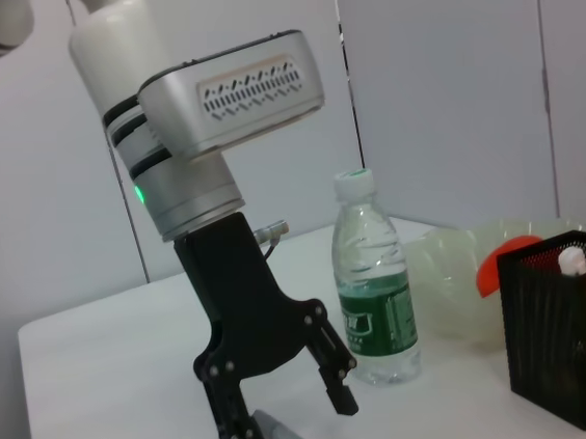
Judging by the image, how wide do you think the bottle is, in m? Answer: About 0.059m
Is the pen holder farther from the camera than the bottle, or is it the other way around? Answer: The bottle
